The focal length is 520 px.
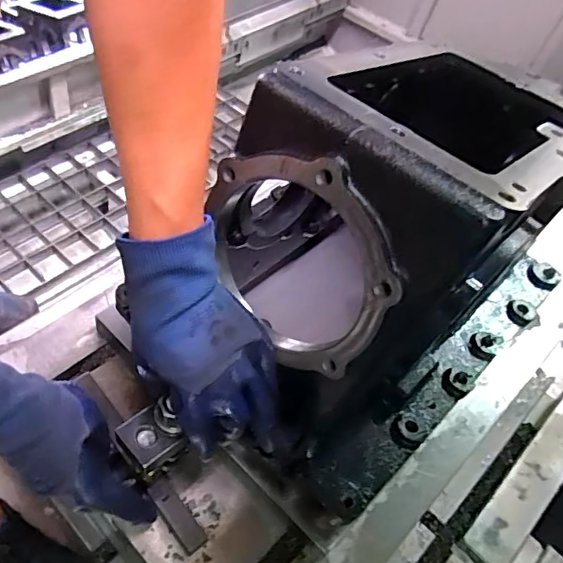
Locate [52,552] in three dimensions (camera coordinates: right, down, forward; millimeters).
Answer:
(-270, 318, 539)

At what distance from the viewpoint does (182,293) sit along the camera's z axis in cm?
34.6

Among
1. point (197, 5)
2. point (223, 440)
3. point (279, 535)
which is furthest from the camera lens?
point (279, 535)

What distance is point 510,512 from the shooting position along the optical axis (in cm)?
63.9

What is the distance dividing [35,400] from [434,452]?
363 mm

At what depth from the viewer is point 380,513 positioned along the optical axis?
18.29 inches

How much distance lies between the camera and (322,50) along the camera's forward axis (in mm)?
2049

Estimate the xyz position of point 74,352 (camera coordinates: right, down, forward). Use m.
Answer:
(-0.214, 0.074, 0.490)

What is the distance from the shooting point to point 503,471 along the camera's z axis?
2.227 feet

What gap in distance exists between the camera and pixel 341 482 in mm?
404

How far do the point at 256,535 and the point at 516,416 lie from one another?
1.461 feet

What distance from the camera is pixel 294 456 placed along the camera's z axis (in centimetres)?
41.3

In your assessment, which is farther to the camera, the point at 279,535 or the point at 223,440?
the point at 279,535

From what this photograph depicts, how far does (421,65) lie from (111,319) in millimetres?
359

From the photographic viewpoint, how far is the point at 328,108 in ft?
1.03

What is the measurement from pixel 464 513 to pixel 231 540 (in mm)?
339

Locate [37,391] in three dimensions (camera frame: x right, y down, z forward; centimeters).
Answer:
(-17.4, 7.8, 33.2)

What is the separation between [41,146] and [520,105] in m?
1.11

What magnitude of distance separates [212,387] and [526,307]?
13.70 inches

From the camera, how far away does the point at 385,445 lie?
0.43 meters

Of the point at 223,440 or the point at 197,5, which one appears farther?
the point at 223,440

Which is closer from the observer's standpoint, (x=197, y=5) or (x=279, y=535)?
(x=197, y=5)

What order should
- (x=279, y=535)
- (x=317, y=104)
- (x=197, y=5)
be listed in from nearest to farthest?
(x=197, y=5), (x=317, y=104), (x=279, y=535)
